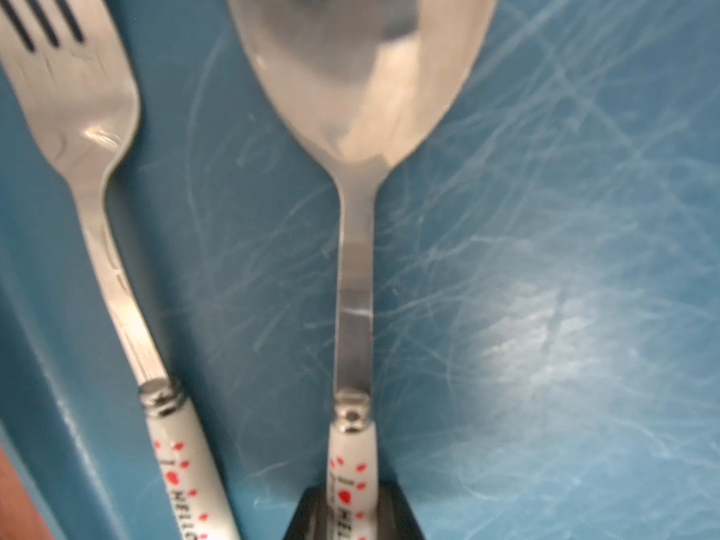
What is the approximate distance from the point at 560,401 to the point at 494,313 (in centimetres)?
2.6

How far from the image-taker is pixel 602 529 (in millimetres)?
93

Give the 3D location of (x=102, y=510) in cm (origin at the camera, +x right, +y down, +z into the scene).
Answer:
(-7.7, 6.7, 10.5)

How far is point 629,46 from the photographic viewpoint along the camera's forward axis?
56 mm

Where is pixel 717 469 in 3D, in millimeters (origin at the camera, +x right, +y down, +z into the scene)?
(84, 44, 84)

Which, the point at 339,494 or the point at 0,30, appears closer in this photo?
the point at 0,30

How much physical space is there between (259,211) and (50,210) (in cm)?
4.4

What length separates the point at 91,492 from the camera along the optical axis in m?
0.102

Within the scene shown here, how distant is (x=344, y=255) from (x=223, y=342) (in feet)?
0.114

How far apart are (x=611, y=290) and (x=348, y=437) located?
0.060m

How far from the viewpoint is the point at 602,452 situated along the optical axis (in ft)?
0.277

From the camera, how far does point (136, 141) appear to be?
6.7 cm

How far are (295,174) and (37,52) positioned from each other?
0.044m

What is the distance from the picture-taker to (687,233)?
0.065 m

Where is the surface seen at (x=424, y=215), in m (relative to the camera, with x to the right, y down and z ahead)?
(0.012, -0.009, 0.068)

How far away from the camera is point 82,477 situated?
0.328ft

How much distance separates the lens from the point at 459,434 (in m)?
0.086

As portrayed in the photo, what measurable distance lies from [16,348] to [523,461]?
4.87 inches

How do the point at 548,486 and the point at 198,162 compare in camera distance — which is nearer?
the point at 198,162

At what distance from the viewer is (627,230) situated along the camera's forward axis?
6.6cm

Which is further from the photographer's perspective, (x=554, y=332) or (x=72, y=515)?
(x=72, y=515)
